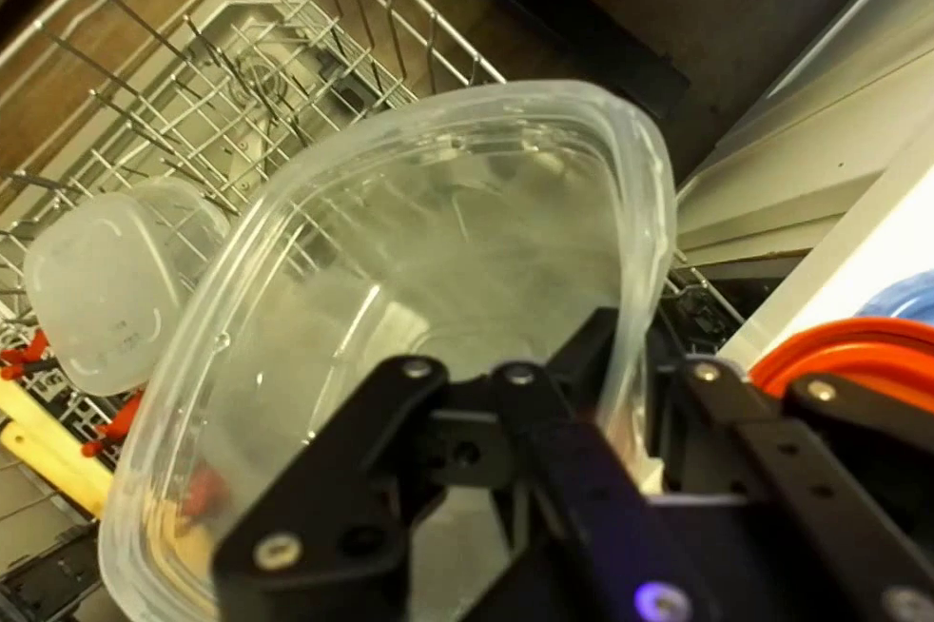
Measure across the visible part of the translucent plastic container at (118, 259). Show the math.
True size ≈ 16.6 cm
Opposite edges: (62, 365), (160, 179)
Apparent size = √((160 − 62)² + (365 − 179)²) = 210 px
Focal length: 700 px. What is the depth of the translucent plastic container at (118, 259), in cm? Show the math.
Depth = focal length × true size ÷ apparent size = 700 × 16.6 ÷ 210 = 55.3 cm
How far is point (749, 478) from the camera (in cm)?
9.8
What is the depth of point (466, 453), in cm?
10.4
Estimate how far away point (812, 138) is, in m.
0.572
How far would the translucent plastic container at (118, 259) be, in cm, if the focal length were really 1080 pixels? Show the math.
Depth = focal length × true size ÷ apparent size = 1080 × 16.6 ÷ 210 = 85.4 cm
